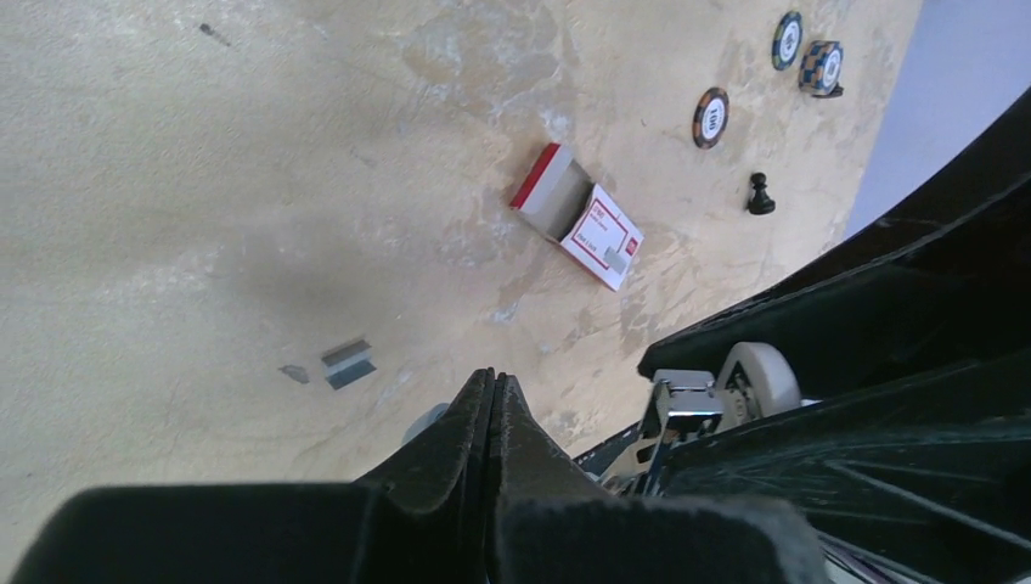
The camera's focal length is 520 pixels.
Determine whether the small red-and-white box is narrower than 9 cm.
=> yes
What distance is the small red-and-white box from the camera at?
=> about 27.1 cm
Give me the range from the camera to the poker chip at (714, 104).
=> about 34.3 cm
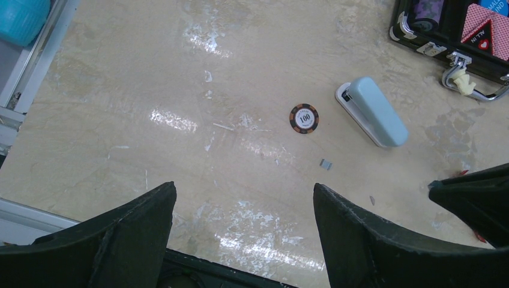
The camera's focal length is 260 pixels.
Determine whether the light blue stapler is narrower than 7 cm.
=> yes
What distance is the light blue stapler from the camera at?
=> about 30.7 cm
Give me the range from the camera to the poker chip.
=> about 33.9 cm
